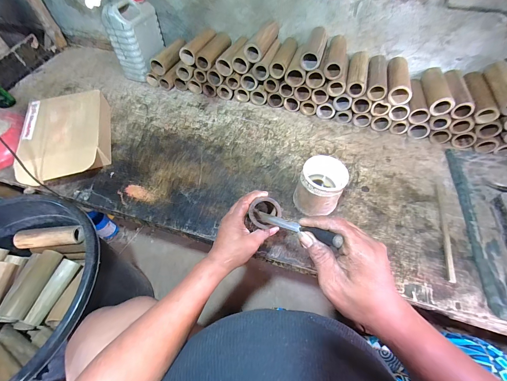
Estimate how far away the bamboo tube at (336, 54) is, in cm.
72.8
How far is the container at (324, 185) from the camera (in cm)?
56.2
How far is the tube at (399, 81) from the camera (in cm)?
72.7
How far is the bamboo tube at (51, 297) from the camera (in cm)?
71.0
